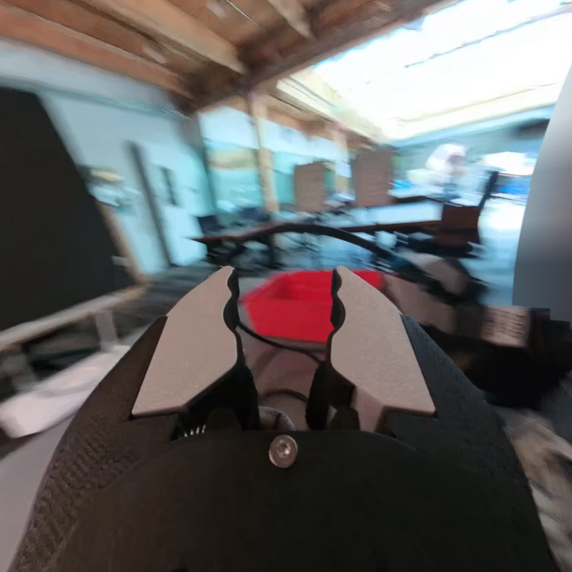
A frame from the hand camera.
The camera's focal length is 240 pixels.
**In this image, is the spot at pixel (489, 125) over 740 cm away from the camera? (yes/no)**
No.

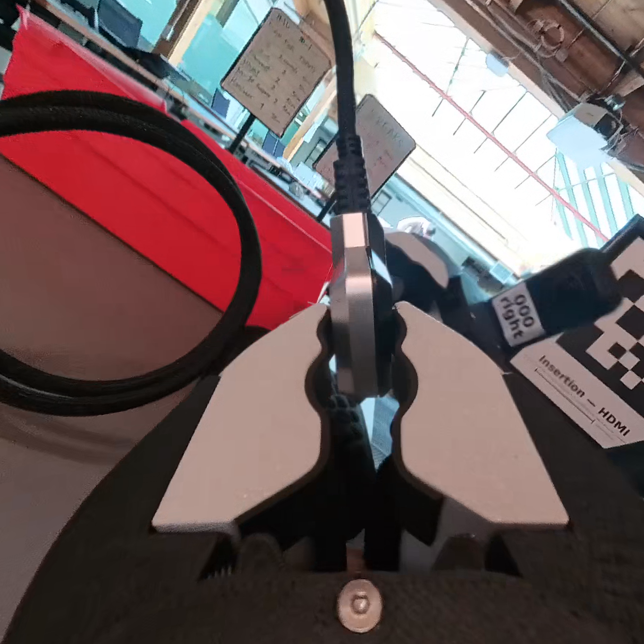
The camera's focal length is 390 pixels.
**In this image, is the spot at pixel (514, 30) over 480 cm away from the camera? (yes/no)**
No.

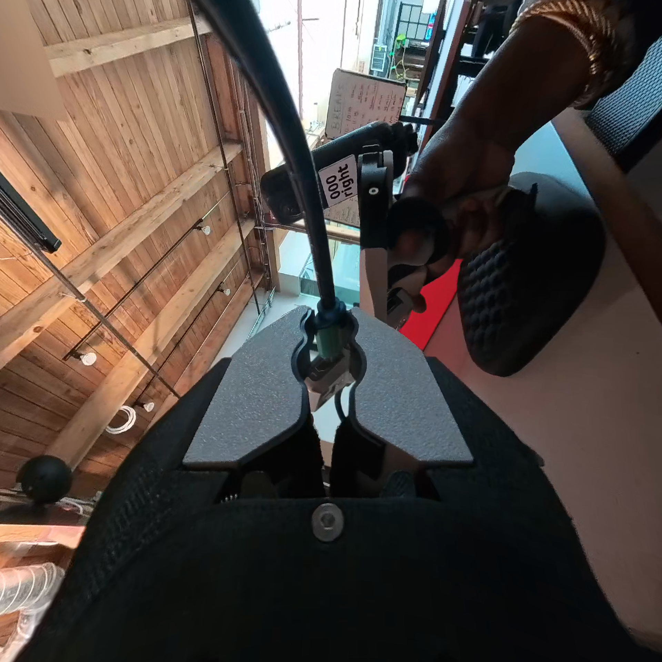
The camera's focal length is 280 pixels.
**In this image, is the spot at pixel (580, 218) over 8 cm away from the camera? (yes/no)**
Yes.

